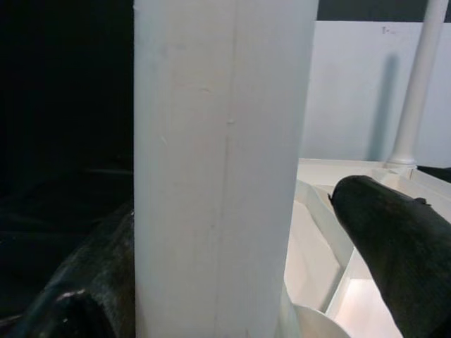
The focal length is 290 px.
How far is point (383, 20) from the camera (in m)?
0.536
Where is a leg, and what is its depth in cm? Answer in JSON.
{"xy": [225, 169], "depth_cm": 5.7}
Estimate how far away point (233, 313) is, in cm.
6.3
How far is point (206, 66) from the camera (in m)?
0.054
